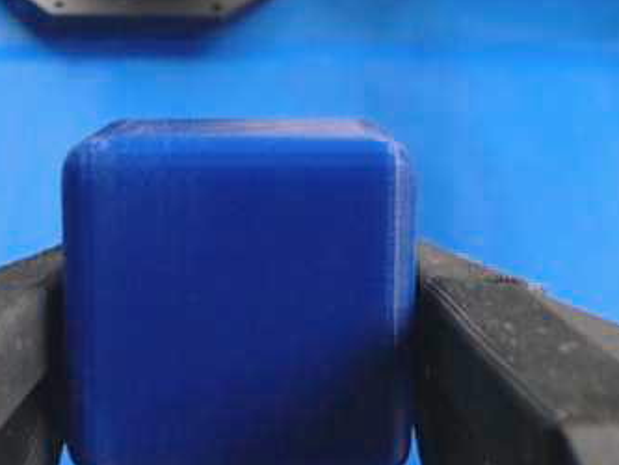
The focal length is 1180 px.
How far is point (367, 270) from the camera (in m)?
0.138
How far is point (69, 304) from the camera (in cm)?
14.1
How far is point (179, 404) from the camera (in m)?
0.140
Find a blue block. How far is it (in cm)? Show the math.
Position in the image: (238, 285)
Endpoints: (67, 301), (411, 301)
Apparent size = 411 - 67 = 344 px
Physical size ~ 4.1 cm
Depth = focal length * physical size / apparent size = 1180 * 4.1 / 344 = 14.1 cm
